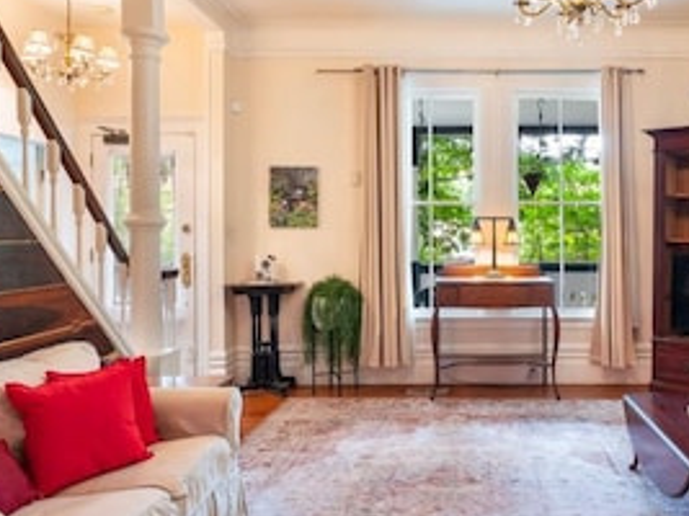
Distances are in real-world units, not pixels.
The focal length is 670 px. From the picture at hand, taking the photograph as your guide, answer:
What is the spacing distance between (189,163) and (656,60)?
385 cm

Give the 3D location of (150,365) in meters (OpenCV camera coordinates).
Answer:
(-0.99, 0.56, 3.87)

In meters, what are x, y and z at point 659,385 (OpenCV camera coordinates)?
(2.27, 0.91, 4.51)

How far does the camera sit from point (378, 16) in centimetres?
515

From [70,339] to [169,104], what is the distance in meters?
2.82

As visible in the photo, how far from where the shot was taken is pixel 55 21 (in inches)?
221

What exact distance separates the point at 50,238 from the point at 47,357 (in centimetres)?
59

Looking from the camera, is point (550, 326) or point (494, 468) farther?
point (550, 326)

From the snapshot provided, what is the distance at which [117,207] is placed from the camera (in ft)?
19.7

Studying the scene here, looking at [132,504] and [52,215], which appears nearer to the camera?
[132,504]

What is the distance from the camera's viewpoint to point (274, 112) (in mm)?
5560

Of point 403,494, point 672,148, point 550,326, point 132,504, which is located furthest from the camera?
point 550,326

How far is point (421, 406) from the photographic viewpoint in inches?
190

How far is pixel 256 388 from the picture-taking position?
5.52m

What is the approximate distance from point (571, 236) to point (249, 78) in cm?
294

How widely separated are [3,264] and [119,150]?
3.09 meters

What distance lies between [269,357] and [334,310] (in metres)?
0.64

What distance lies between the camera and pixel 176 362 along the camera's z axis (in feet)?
13.6

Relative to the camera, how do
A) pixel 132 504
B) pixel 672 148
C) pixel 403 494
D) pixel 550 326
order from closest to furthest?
1. pixel 132 504
2. pixel 403 494
3. pixel 672 148
4. pixel 550 326

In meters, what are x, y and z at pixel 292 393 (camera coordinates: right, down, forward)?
(-0.34, 1.03, 5.37)

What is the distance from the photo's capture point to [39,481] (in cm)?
248

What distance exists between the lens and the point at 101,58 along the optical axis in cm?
498

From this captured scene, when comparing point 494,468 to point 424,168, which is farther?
point 424,168
